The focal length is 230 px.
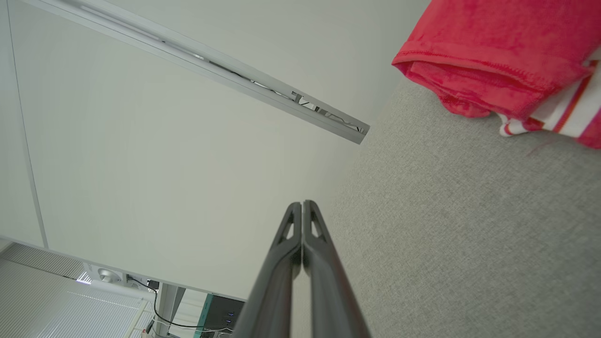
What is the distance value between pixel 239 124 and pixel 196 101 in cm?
13.6

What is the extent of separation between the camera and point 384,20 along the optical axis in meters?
0.583

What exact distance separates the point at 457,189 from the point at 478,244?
0.164 feet

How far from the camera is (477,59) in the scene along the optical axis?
15.0cm

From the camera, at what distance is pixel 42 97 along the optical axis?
646 mm

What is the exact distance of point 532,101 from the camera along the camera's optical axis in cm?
12.6

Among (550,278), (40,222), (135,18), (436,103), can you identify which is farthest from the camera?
(40,222)

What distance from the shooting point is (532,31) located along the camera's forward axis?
0.126 m

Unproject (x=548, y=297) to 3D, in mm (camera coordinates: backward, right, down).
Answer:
(-117, 134, 61)

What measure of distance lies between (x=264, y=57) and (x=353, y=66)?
0.247 metres

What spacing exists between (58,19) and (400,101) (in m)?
0.860

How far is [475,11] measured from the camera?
16.0 cm

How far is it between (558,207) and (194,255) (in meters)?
1.073

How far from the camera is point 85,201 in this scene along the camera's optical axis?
2.708 feet

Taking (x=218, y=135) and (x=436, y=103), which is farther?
(x=218, y=135)

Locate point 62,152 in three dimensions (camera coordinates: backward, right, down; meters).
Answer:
(-0.734, -0.778, -0.109)

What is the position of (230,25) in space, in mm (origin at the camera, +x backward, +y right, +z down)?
(-595, -179, -417)

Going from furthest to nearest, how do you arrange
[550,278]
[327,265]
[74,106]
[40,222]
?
[40,222], [74,106], [550,278], [327,265]

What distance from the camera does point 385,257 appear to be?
241 mm

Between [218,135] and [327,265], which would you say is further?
[218,135]

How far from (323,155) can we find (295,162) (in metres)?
0.099

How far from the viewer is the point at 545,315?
0.115 metres

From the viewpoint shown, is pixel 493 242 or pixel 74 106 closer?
pixel 493 242
